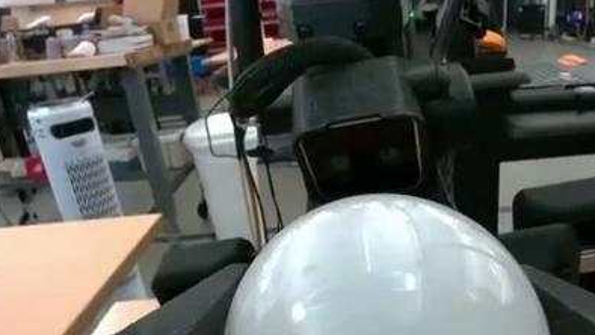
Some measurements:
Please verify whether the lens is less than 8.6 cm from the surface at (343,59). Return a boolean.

false

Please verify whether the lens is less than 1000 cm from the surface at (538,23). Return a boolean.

true

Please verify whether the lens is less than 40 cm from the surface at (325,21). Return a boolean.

true

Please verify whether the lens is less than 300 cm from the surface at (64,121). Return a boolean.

true

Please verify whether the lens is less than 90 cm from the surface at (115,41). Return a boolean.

false

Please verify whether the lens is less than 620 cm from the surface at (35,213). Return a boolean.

true

